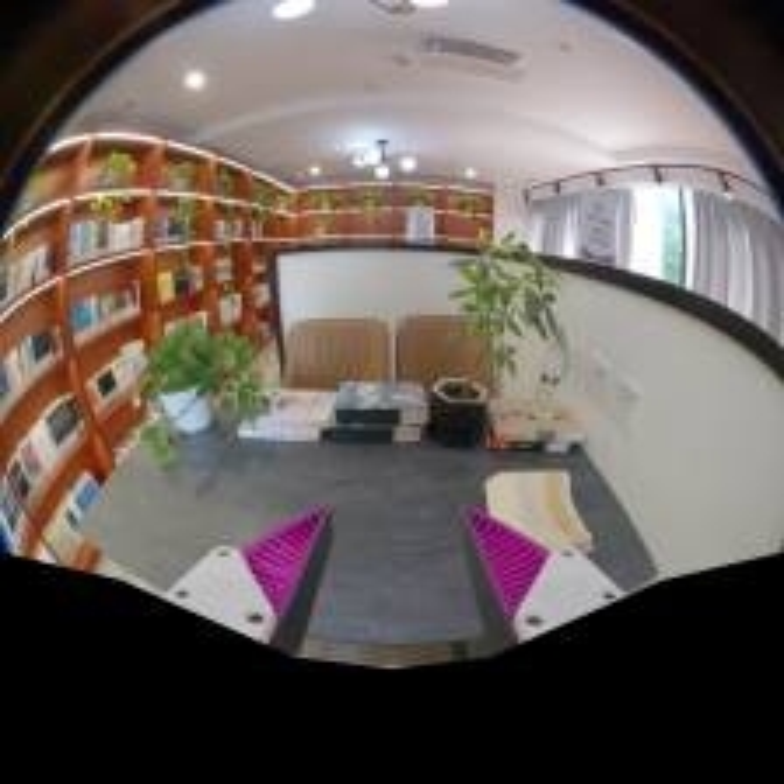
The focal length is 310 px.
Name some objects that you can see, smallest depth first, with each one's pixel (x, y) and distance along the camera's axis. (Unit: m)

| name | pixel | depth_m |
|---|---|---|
| book | [537, 502] | 0.479 |
| green potted plant | [187, 369] | 0.600 |
| green potted plant | [498, 306] | 0.602 |
| white plant pot | [187, 411] | 0.656 |
| book | [344, 432] | 0.681 |
| book | [512, 421] | 0.689 |
| book | [358, 400] | 0.695 |
| brown chair | [320, 351] | 1.181 |
| brown chair | [425, 351] | 1.200 |
| green potted plant | [225, 183] | 2.110 |
| green potted plant | [470, 204] | 4.107 |
| green potted plant | [323, 201] | 4.120 |
| green potted plant | [369, 201] | 4.122 |

